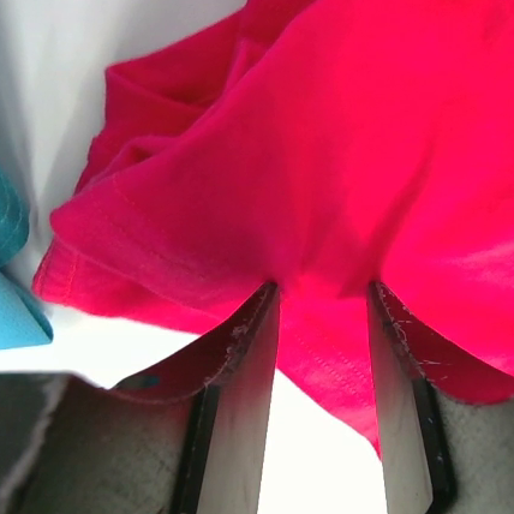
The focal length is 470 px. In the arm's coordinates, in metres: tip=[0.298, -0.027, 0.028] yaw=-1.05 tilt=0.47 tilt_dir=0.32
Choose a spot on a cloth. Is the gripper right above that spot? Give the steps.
Cloth: pixel (465, 126)
Spot straight below the gripper: (320, 288)
Gap right in the image: about 0.044 m
Gap up in the image: about 0.049 m
Image right, in the arm's axes = (cos(yaw), sin(yaw)) = (cos(-1.05), sin(-1.05)) = (0.498, -0.867)
Image up, in the arm's axes = (-sin(yaw), cos(yaw)) = (0.867, 0.498)
Move = gap right * image right + gap up * image up = 0.044 * (0.498, -0.867) + 0.049 * (0.867, 0.498) = (0.064, -0.014) m
Goal = tip + move = (0.298, -0.027) + (0.064, -0.014) = (0.362, -0.041) m
Distance to move = sqrt(0.064^2 + (-0.014)^2) = 0.066 m
Lined up (within 0.02 m)? 0.066 >= 0.02, so no
